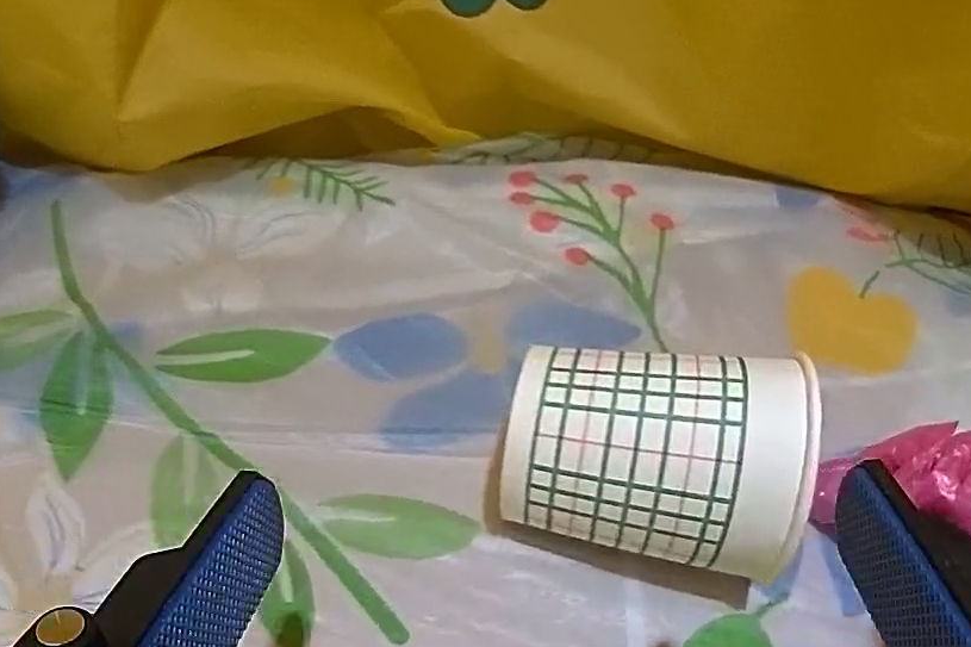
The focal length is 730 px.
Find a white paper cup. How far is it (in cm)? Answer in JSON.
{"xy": [671, 456], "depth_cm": 17.1}
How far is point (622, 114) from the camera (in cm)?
34.3
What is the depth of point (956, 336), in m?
0.296
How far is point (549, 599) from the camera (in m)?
0.187
